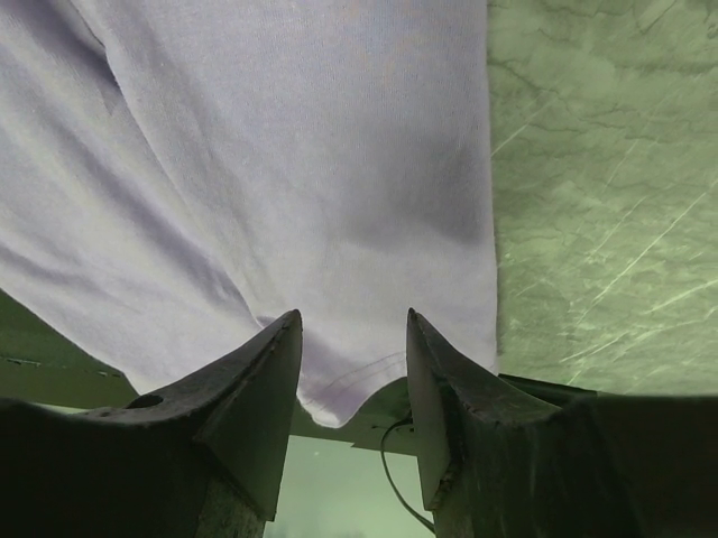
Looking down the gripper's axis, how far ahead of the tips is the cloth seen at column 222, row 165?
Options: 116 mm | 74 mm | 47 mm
47 mm
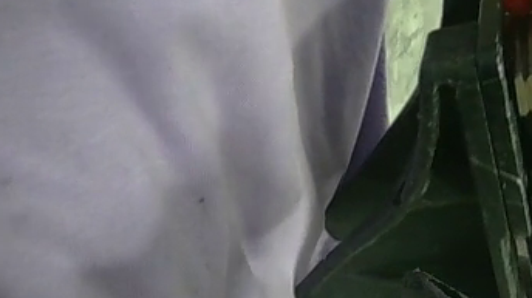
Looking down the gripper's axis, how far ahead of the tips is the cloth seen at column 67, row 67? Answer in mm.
24 mm
